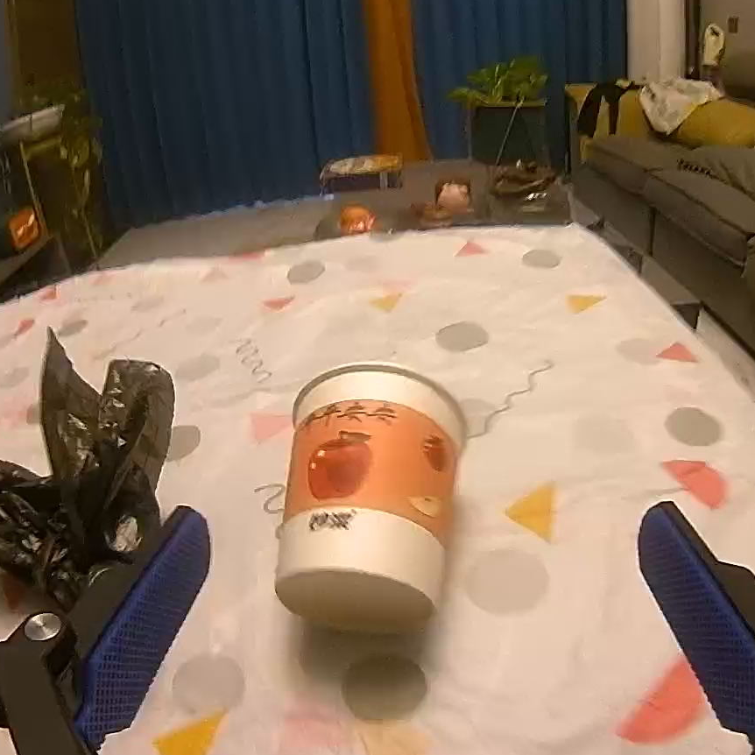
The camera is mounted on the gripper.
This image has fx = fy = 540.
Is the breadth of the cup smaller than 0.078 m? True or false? True
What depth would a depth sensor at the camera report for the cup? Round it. Approximately 0.16 m
